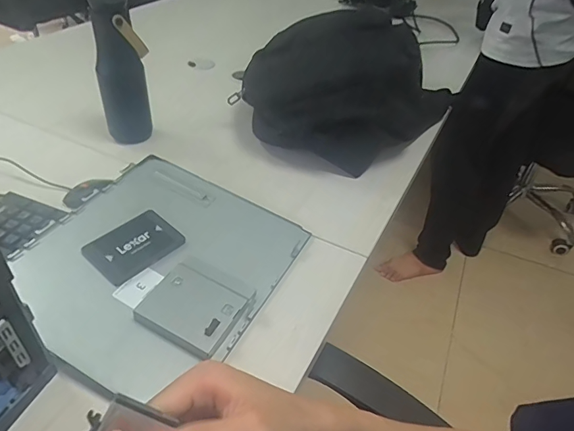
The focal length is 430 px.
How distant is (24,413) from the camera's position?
38.6 cm

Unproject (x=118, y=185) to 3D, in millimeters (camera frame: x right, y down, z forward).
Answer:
(-228, -41, 584)

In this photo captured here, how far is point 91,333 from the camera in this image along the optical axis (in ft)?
1.435

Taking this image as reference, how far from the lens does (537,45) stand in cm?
112.1

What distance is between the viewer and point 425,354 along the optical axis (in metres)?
1.403

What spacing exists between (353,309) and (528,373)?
55.0 centimetres

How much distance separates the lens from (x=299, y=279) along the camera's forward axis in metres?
0.523

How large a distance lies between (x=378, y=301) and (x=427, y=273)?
8.78 inches

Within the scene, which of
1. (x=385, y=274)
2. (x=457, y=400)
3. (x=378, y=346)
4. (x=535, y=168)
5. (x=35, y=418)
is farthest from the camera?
(x=535, y=168)

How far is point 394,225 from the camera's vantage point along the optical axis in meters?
1.886

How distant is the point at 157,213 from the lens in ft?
1.809

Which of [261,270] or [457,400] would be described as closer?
[261,270]

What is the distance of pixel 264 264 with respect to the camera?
523 mm

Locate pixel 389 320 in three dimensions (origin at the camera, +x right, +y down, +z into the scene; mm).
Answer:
(345, 355, 1461)

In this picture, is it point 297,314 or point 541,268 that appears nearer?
point 297,314

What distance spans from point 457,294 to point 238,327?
4.261 ft

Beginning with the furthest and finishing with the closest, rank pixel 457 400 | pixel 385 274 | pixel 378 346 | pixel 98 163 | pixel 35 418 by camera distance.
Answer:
pixel 385 274
pixel 378 346
pixel 457 400
pixel 98 163
pixel 35 418

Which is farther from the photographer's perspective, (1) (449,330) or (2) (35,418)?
(1) (449,330)

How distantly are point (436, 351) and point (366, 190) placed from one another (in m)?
0.979

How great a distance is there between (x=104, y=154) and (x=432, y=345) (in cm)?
118.8

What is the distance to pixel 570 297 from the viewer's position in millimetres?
1569

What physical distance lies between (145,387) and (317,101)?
0.429 meters

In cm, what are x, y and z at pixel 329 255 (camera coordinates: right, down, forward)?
(5.5, 5.2, 55.9)
